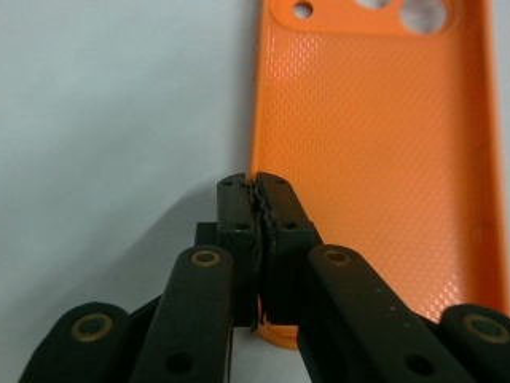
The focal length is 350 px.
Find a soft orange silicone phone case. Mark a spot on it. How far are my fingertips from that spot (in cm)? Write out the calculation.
Where the fingertips would meet: at (247, 215), depth ≈ 11.4 cm
Soft orange silicone phone case: at (376, 131), depth ≈ 10.5 cm
Ahead = object depth − fingertip depth = 10.5 − 11.4 = -0.9 cm
Right of the fingertips ≈ 3.9 cm
Down from the fingertips ≈ -2.6 cm
Straight-line distance = √(ahead² + right² + down²) = √((-0.9)² + 3.9² + (-2.6)²) = 4.8 cm
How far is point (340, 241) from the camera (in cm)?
9.8
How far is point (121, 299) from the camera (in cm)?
10.5
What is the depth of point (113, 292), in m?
0.106
